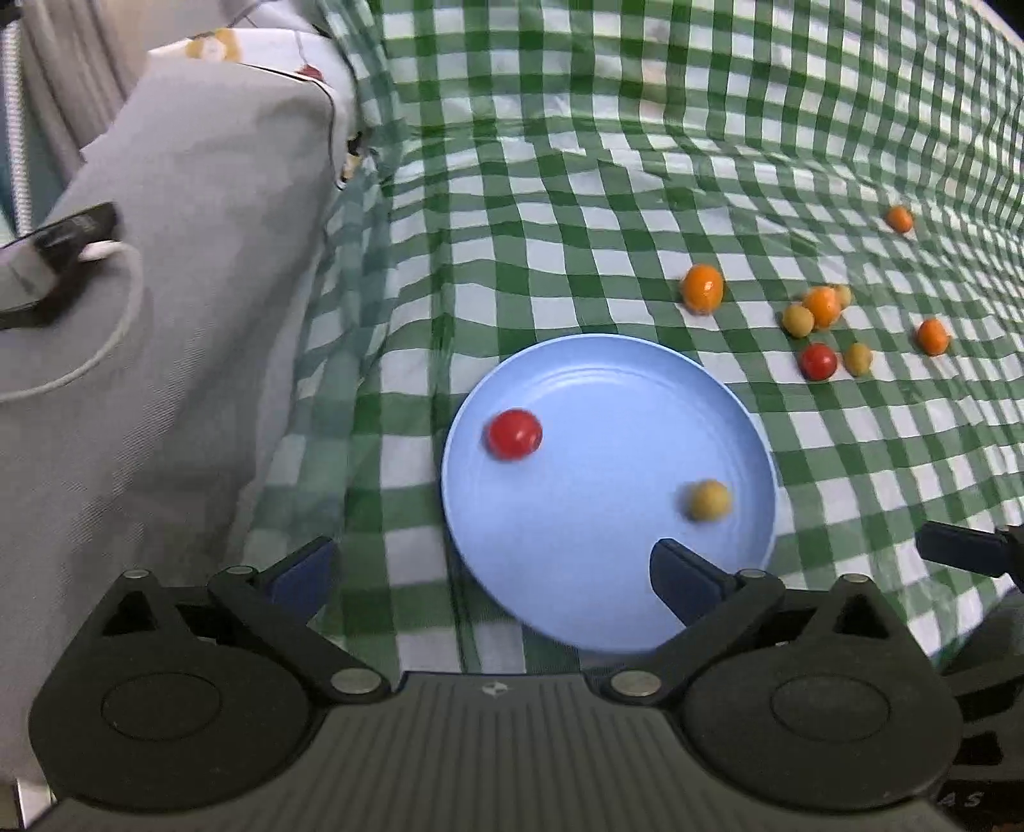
Prompt: Quick one: depth of the blue plate, in cm? Round it.
Response: 26 cm

Prompt: I need to know which of the green-and-white checked cloth and the small red tomato-like fruit at pixel (513, 431) is farther from the camera.
Response: The green-and-white checked cloth

Prompt: In the real world, how wide is the small red tomato-like fruit at pixel (513, 431), in cm? Round it.
Response: 3 cm

